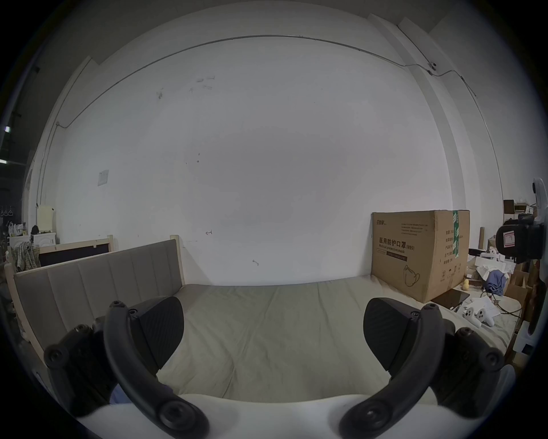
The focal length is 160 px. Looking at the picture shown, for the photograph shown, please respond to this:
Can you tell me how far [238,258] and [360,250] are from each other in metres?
0.936

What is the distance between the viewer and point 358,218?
114.1 cm

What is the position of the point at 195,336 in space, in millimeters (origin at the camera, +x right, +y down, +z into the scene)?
(-324, 479, 503)

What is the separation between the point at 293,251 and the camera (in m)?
1.132

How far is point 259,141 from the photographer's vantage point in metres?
1.119

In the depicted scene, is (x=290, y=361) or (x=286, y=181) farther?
(x=286, y=181)

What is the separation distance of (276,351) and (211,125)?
4.864 ft

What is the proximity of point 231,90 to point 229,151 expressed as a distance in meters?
0.640

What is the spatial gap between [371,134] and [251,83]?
45.87 inches

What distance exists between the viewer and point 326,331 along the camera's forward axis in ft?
1.772

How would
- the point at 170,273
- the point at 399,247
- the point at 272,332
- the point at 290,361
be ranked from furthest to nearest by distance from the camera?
the point at 170,273
the point at 399,247
the point at 272,332
the point at 290,361

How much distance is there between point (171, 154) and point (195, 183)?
36.5 centimetres

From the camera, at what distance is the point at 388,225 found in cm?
95.0

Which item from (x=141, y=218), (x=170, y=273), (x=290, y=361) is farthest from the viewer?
(x=141, y=218)

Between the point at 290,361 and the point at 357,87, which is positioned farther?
the point at 357,87

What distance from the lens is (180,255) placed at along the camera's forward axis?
43.51 inches

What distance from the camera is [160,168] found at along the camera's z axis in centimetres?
110.0

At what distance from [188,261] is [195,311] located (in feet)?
1.656

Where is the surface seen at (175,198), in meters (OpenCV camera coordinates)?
(-0.769, -0.167, 1.108)

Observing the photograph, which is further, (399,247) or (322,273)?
(322,273)

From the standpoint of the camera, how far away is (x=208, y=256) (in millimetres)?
1119

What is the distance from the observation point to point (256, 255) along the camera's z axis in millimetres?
1127

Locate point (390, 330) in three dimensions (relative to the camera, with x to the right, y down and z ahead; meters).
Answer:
(0.056, 0.054, 0.053)
